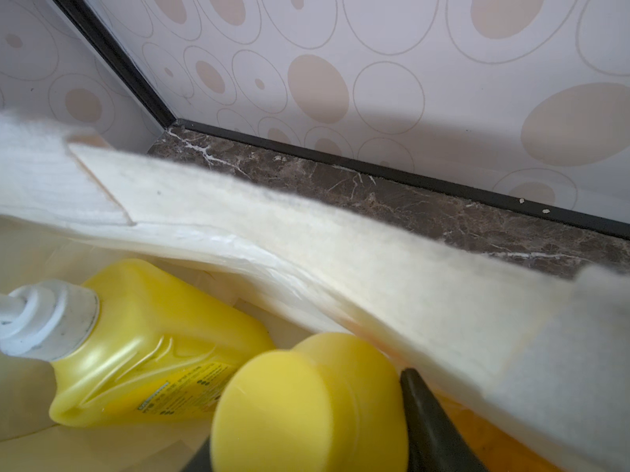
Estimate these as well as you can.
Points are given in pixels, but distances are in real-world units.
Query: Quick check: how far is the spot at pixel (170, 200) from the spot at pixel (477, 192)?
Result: 0.421m.
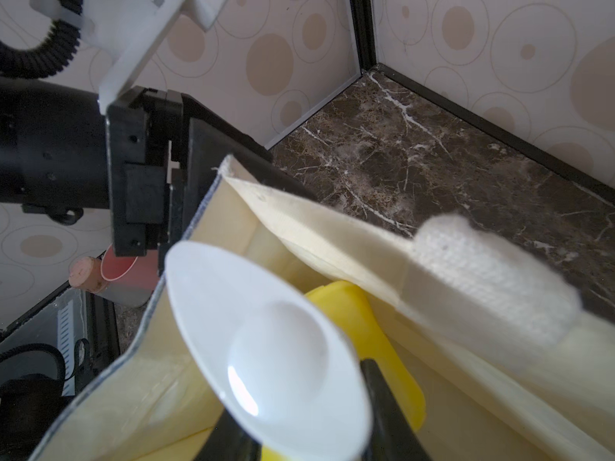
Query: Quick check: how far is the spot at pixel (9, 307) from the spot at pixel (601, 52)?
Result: 1.042m.
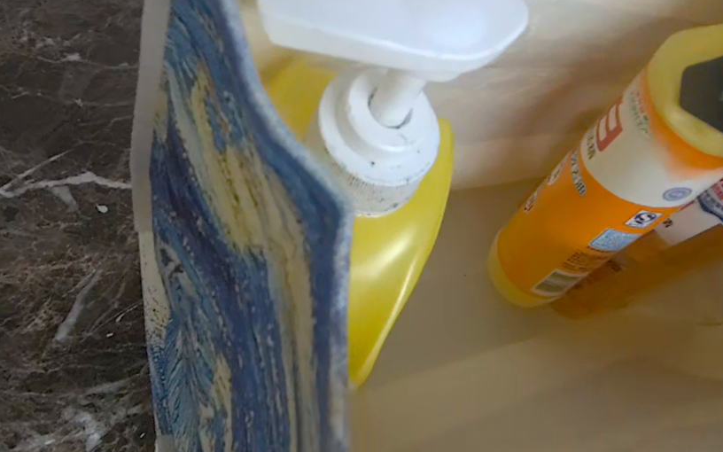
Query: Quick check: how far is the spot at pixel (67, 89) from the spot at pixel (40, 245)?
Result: 0.101m.
